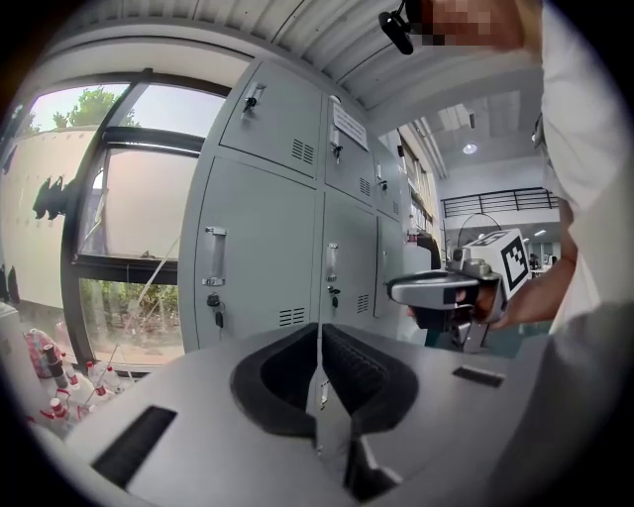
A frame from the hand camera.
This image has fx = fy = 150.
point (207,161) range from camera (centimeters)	22.9
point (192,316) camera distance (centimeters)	21.2
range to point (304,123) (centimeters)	37.7
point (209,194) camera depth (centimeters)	23.6
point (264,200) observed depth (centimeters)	30.7
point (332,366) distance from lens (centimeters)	8.4
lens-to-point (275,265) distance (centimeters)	32.2
